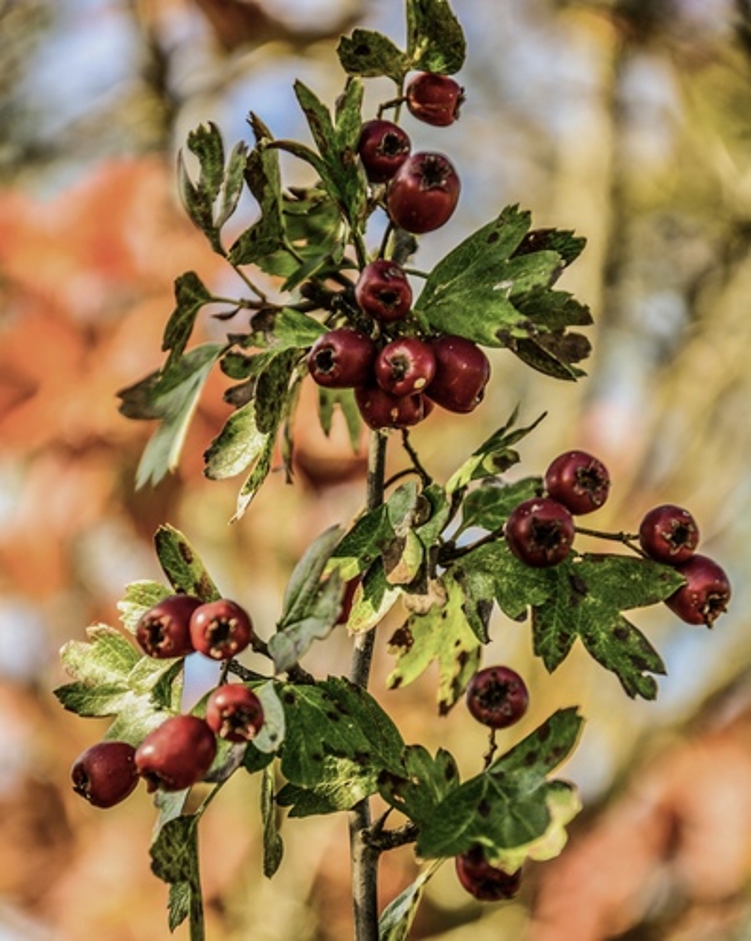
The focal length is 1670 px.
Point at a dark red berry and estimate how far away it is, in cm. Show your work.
Location: (422, 192)
Opposite edges: (403, 228), (443, 155)
Size in the image = √((443 - 403)² + (228 - 155)²) = 83 px
True size ≈ 1.2 cm
Depth = focal length × true size / size in the image = 1670 × 1.2 / 83 = 24.1 cm
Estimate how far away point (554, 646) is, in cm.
24.5
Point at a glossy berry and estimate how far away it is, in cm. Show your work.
Location: (175, 753)
Opposite edges: (143, 780), (209, 729)
Size in the image = √((209 - 143)² + (780 - 729)²) = 83 px
True size ≈ 1.1 cm
Depth = focal length × true size / size in the image = 1670 × 1.1 / 83 = 22.1 cm
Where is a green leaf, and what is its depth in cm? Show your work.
Location: (437, 646)
Opposite edges: (441, 714), (452, 578)
Size in the image = √((452 - 441)² + (714 - 578)²) = 136 px
True size ≈ 2.2 cm
Depth = focal length × true size / size in the image = 1670 × 2.2 / 136 = 27.0 cm
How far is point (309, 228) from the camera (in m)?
0.275
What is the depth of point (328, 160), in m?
0.249
